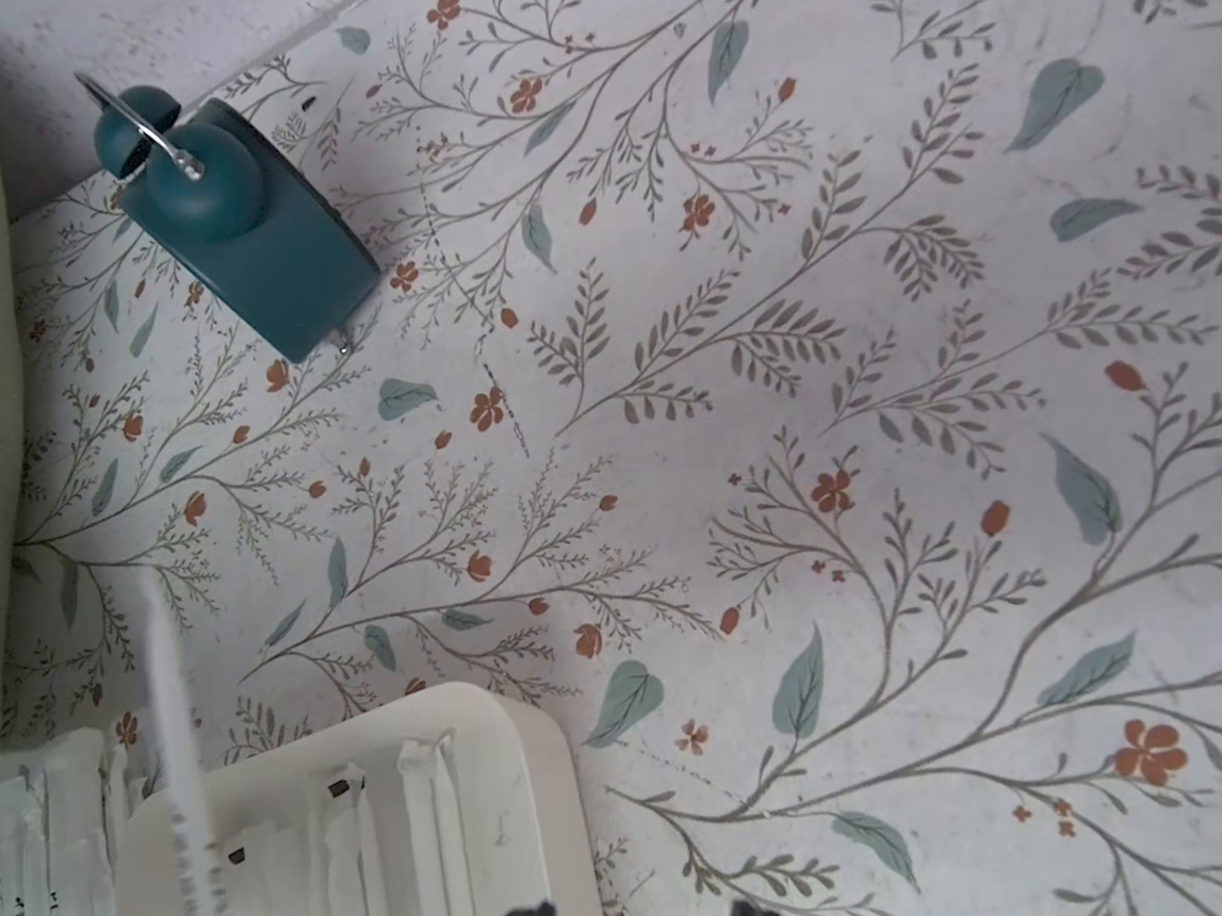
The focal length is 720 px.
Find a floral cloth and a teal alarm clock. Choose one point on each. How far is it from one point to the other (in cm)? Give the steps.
Floral cloth: pixel (992, 404), depth: about 21.8 cm
Teal alarm clock: pixel (217, 195), depth: about 25.7 cm
Gap across the image: about 27.0 cm
Depth gap = 25.7 - 21.8 = 3.9 cm
Straight-line distance = sqrt(gap across the image^2 + depth gap^2) = sqrt(27.0^2 + 3.9^2) = 27.3 cm
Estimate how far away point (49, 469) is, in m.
0.41
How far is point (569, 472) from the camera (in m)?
0.27
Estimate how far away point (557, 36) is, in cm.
31.4
